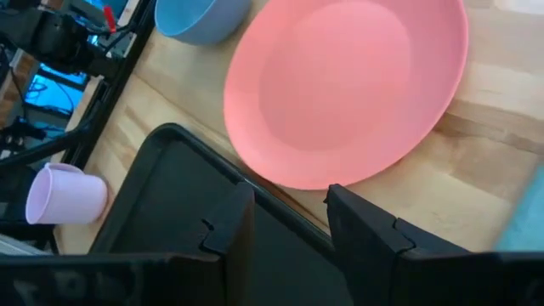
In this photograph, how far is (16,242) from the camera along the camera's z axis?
511 mm

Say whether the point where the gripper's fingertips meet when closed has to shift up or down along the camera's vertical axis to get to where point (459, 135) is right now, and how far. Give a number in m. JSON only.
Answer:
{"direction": "up", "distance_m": 0.032}

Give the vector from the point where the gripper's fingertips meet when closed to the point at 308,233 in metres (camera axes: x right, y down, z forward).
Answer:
(0.023, 0.056, 0.147)

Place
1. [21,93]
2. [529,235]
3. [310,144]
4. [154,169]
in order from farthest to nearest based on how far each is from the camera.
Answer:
[21,93] > [154,169] > [310,144] > [529,235]

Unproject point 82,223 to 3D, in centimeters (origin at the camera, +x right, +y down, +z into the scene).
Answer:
(-32.3, 11.9, 46.7)

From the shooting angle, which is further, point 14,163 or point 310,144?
point 14,163

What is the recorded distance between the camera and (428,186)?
8.82 inches

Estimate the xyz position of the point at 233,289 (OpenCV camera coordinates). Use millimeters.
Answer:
(-10, 35, 71)

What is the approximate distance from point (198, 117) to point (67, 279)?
37.8cm

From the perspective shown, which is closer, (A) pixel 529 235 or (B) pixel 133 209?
(A) pixel 529 235

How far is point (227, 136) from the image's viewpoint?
357mm

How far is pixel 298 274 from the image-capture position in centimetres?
26.1

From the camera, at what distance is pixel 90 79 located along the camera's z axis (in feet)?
2.012

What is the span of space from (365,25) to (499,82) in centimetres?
13.7

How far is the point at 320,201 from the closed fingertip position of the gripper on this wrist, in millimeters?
167

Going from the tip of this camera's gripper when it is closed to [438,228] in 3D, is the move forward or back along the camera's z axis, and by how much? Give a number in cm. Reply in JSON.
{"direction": "forward", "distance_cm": 10.5}

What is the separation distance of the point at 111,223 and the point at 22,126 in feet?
4.228

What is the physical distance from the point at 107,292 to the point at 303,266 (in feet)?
0.811

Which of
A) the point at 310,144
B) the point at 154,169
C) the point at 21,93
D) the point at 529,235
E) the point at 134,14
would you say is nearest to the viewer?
the point at 529,235

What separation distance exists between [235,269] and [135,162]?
397 mm

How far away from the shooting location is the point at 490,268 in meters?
0.037

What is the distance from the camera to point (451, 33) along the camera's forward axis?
0.227 metres

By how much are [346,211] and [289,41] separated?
0.298 m

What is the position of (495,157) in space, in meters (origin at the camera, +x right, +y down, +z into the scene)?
(0.165, 0.003, 0.201)

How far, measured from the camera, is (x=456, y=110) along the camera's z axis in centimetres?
21.8

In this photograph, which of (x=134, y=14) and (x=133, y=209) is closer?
(x=133, y=209)

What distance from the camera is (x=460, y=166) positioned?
0.214m
